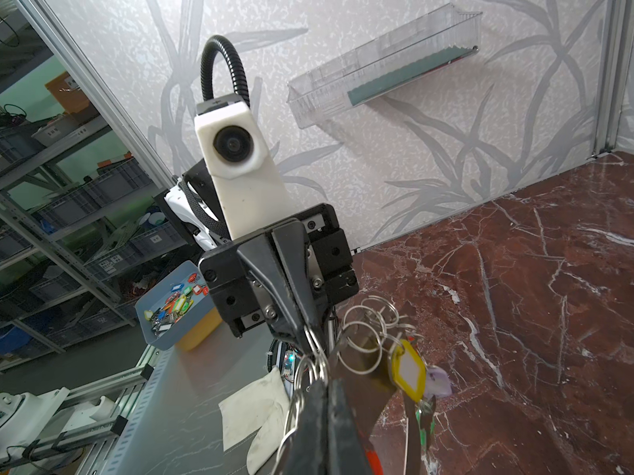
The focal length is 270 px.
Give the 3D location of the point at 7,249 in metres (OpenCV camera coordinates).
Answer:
(-2.533, 0.094, 2.251)

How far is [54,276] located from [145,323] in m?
2.518

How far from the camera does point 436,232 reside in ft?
2.108

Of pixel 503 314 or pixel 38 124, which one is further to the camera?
pixel 38 124

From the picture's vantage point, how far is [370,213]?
760 millimetres

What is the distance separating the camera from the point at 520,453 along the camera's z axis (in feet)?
1.002

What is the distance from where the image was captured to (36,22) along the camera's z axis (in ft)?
1.712

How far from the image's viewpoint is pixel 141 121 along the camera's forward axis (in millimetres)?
638

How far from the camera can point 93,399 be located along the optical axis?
28.04 inches

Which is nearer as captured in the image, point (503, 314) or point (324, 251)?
point (324, 251)

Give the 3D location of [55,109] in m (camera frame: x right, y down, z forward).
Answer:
(-2.029, -0.931, 2.136)

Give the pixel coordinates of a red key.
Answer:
(373,460)

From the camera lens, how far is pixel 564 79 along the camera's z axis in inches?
23.06

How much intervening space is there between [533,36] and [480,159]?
0.800 feet

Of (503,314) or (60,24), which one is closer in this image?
(503,314)

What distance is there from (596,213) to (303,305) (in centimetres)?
65.8

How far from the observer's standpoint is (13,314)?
2600 millimetres

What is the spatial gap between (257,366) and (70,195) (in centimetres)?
228.8
